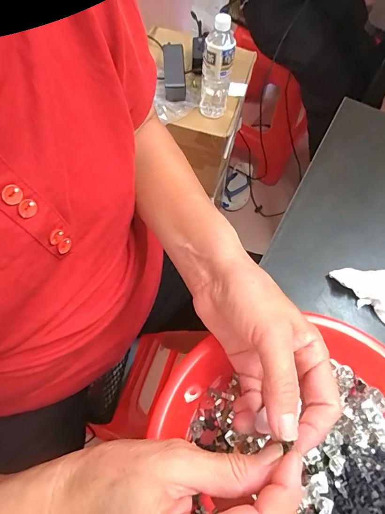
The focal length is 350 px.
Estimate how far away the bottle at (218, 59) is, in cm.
73.7
